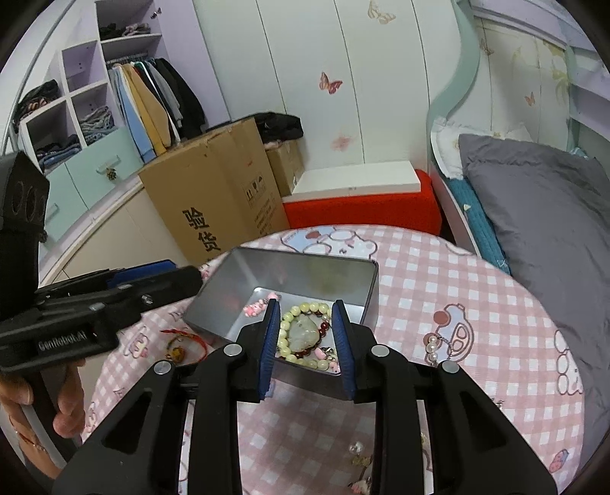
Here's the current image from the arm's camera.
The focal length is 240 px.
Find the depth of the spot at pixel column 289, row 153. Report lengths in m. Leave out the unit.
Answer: 1.145
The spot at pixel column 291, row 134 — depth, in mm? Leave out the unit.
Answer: 1064
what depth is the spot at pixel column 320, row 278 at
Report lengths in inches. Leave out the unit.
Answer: 8.4
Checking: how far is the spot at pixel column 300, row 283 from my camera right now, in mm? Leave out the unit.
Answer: 231
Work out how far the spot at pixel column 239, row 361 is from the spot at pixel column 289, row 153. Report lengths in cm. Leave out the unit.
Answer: 119.6
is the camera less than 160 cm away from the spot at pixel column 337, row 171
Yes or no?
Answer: yes
